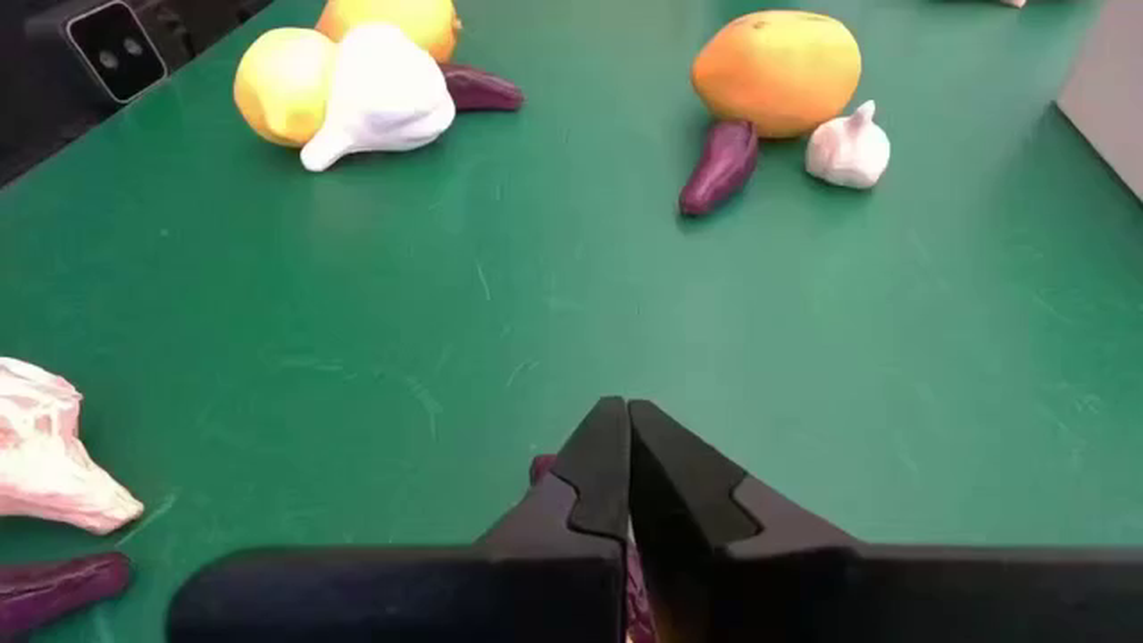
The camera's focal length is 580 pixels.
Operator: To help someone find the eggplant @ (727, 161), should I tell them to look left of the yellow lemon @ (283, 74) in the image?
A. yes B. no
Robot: B
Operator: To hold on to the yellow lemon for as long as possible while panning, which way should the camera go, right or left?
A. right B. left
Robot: B
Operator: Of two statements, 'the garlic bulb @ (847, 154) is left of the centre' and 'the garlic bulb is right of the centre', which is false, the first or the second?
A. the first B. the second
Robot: A
